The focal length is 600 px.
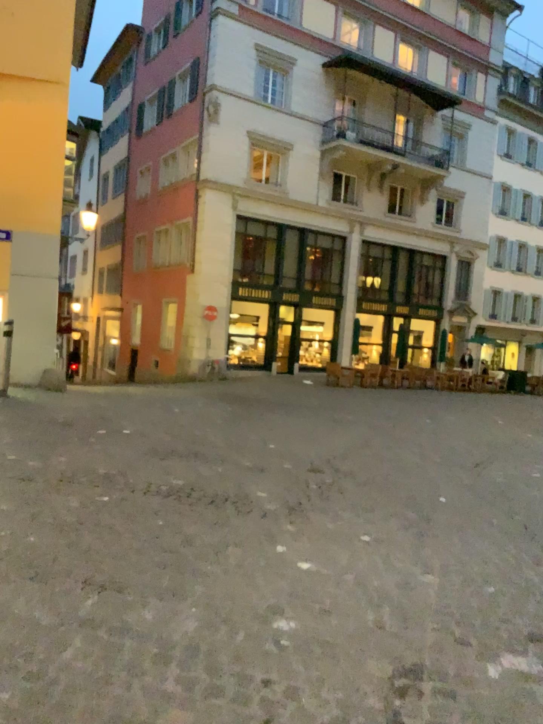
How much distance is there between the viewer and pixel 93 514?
3.91 m

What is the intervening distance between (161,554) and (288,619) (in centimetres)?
93

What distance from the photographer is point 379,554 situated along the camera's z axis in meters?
3.64

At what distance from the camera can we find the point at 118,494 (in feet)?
14.4

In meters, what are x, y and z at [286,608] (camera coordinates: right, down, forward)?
(0.07, 1.20, 2.85)

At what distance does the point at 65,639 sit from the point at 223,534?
144 cm

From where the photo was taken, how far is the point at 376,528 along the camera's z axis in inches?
161

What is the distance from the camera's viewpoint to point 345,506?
455cm

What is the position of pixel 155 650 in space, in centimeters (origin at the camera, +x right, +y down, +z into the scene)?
(-46, 118, 240)

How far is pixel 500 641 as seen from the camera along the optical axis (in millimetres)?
2643

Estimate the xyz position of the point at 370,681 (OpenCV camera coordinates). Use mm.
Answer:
(382, 1250, 2305)

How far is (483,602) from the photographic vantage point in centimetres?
304

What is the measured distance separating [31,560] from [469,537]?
271 centimetres

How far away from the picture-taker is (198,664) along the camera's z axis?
7.65ft

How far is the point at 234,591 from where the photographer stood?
298cm
